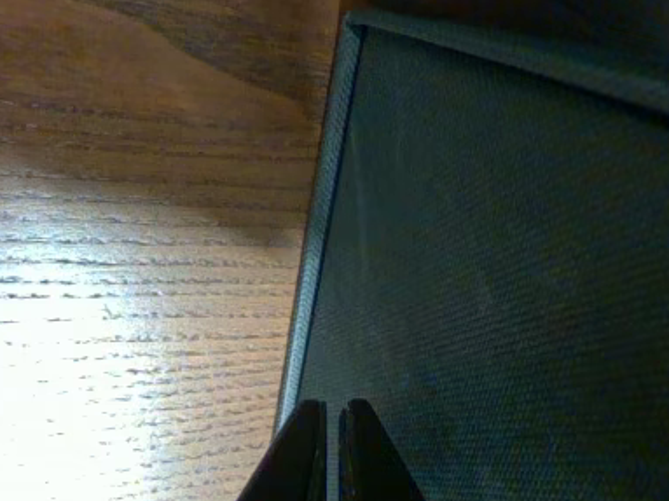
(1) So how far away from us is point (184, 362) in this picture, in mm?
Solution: It's 117 millimetres away.
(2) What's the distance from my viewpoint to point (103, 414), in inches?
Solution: That's 4.5 inches.
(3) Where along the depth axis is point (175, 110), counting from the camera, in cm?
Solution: 9.2 centimetres, roughly.
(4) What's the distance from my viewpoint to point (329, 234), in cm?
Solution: Roughly 11.4 centimetres.
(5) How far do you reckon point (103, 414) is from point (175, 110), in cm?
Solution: approx 6.4 centimetres
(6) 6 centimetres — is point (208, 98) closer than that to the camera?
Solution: No
